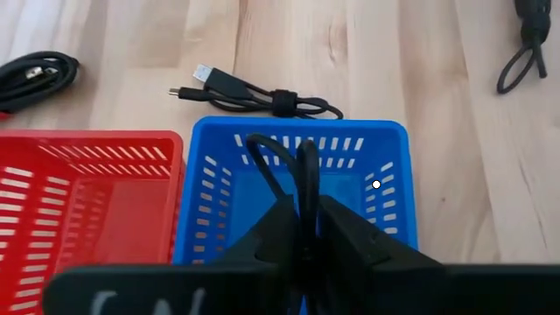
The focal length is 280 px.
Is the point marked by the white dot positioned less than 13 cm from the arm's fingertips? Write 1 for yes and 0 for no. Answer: 1
